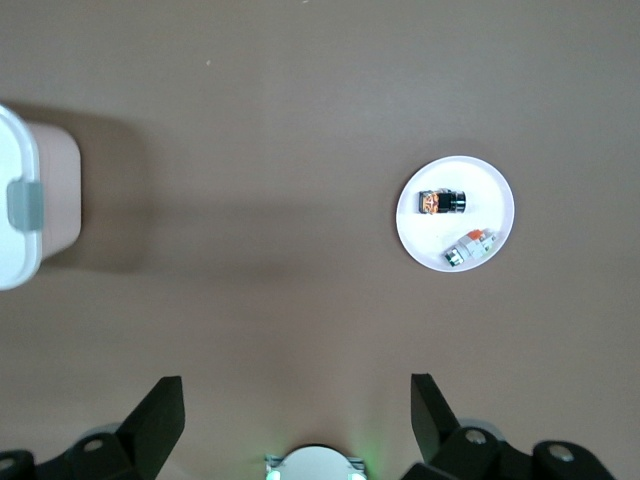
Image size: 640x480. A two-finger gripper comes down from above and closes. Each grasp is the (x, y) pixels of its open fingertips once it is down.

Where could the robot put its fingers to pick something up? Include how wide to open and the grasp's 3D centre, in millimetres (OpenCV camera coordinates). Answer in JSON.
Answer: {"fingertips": [[439, 182], [440, 216]], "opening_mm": 54, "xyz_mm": [186, -66, 612]}

